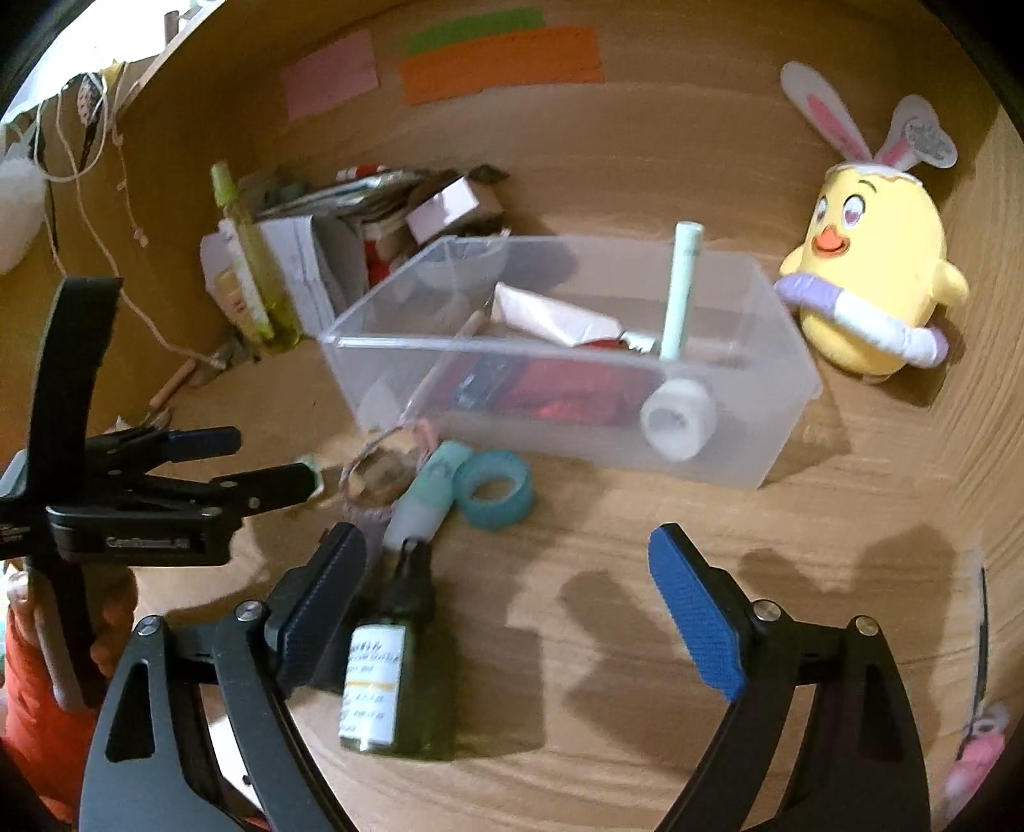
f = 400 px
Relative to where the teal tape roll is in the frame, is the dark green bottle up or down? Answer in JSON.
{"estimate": "down"}
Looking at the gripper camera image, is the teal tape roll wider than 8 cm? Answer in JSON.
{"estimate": false}
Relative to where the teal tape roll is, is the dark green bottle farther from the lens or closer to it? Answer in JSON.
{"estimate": "closer"}
